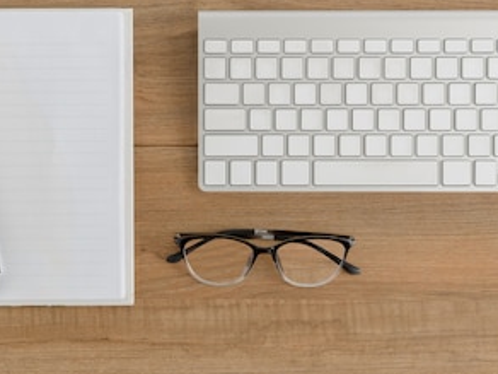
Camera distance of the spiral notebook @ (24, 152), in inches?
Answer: 37.2 inches
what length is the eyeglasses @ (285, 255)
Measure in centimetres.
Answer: 13.9 centimetres
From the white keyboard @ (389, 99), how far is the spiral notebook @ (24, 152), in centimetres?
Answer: 26.6 centimetres
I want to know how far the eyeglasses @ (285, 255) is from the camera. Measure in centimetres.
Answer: 95.9 centimetres
